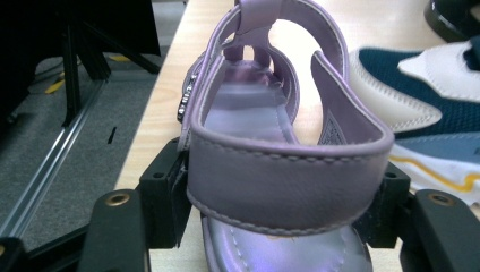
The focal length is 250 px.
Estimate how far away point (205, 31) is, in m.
0.272
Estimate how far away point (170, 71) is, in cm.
22.3
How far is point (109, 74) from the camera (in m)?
1.230
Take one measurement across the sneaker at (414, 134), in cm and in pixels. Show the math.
Physical size ≈ 8.6 cm
Edges: (414, 51), (414, 188)
Size in pixels = 188 - 51 = 137 px
